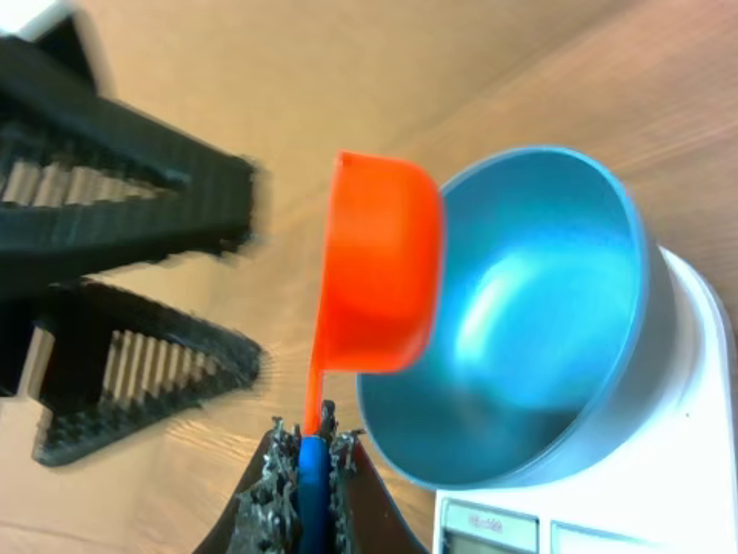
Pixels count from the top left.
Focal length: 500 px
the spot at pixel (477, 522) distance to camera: 28.2 cm.
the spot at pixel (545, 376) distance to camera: 27.6 cm.
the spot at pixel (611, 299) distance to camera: 25.9 cm.
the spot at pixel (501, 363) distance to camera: 29.7 cm.
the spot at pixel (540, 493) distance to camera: 25.9 cm.
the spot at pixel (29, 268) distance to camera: 7.4 cm.
